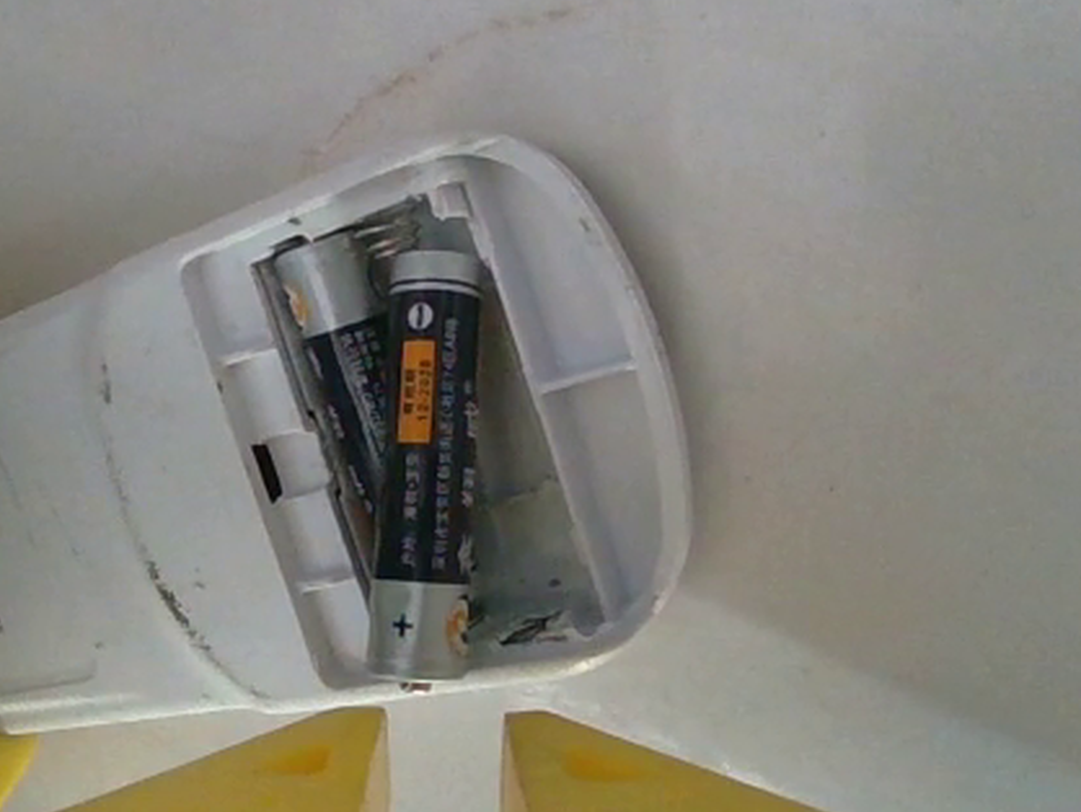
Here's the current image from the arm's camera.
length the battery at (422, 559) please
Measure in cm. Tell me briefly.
Measured end to end, the battery at (422, 559) is approximately 4.4 cm.
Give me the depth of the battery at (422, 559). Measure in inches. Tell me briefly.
From where the picture was taken, the battery at (422, 559) is about 4.1 in away.
